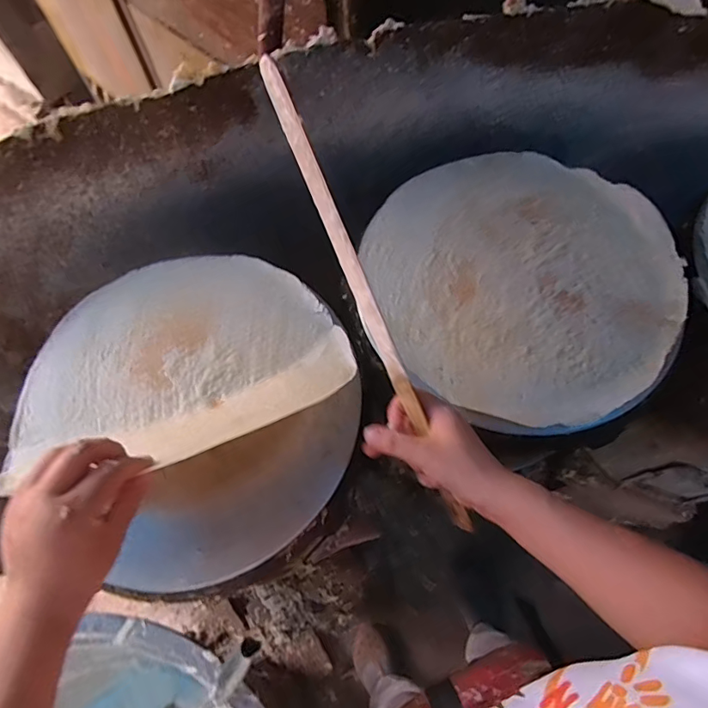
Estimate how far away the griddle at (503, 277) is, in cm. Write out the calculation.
Endpoints: (372, 291), (689, 291)
Real size: about 37.4 cm
Size in pixels = 689 - 372 = 317 px
Focal length: about 480 px
Distance = focal length * real size / size in pixels = 480 * 37.4 / 317 = 56.6 cm
